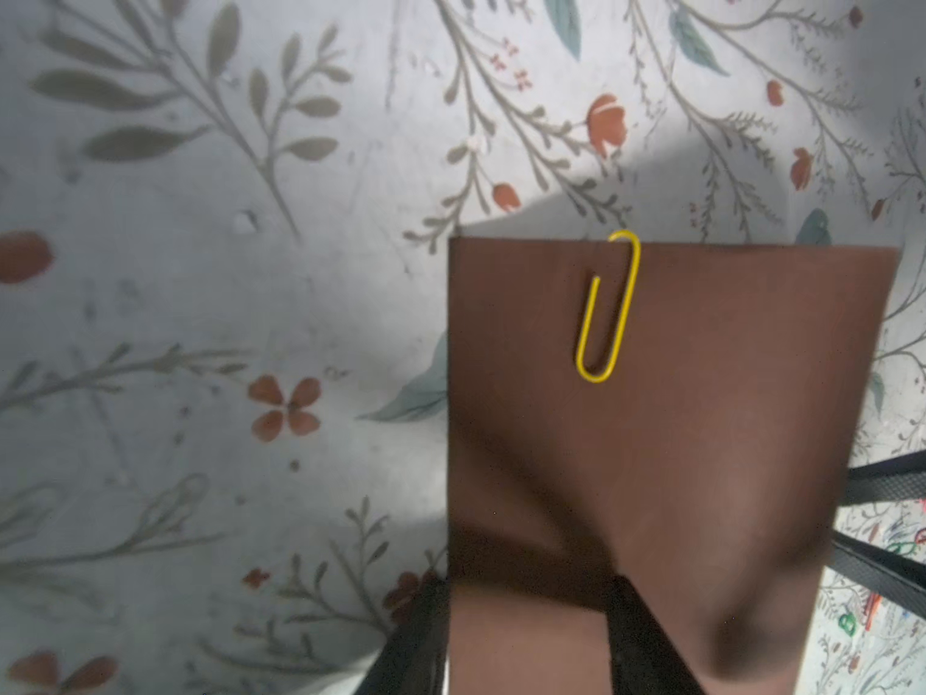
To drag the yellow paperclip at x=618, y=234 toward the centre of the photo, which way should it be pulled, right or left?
Left
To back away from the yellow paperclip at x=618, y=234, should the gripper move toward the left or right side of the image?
Left
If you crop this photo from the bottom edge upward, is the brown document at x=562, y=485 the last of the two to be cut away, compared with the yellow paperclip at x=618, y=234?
No
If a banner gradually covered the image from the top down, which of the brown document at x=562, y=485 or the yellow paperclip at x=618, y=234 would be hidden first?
The yellow paperclip
